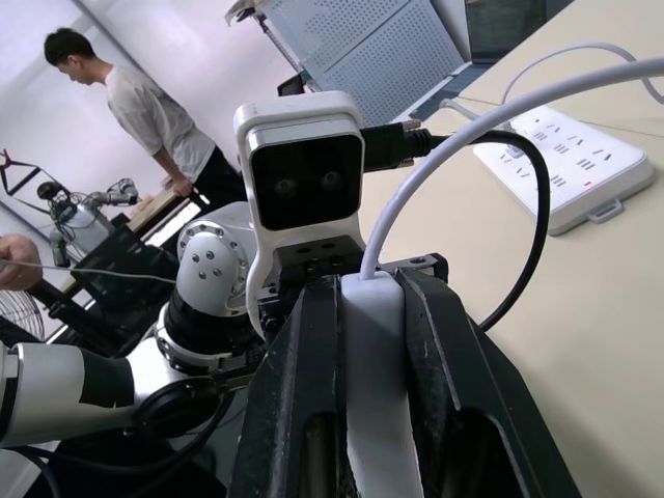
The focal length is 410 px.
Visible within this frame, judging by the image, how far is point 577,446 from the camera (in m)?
0.222

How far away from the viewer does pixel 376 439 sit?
87 millimetres

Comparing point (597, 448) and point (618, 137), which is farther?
point (618, 137)

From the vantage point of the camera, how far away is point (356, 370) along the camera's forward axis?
82mm

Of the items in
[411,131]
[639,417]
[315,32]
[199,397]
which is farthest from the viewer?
[315,32]

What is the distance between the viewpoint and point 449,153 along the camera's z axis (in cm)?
9.2

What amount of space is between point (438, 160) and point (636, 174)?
30.2 centimetres

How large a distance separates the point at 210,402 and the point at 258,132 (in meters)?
0.208

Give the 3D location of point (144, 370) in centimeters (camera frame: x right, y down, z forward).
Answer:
(-12.6, 8.5, 28.2)

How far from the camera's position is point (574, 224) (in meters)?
0.327

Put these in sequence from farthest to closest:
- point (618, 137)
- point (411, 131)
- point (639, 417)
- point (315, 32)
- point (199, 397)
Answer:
point (315, 32) > point (618, 137) > point (199, 397) > point (639, 417) > point (411, 131)

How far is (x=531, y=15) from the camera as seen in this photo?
85.9 cm

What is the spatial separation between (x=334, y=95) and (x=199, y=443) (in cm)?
25.8

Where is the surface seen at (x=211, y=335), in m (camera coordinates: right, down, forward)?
(-0.075, 0.056, 0.265)

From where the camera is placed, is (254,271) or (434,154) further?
(254,271)

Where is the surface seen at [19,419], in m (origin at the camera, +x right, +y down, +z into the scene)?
(-0.182, 0.101, 0.240)

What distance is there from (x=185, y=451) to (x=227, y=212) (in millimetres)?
176

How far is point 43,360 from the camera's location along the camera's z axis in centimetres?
25.4

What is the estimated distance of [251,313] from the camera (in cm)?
19.1

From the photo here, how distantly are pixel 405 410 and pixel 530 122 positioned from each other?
1.389ft

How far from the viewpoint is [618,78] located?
0.248 ft

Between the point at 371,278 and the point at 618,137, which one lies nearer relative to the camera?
the point at 371,278
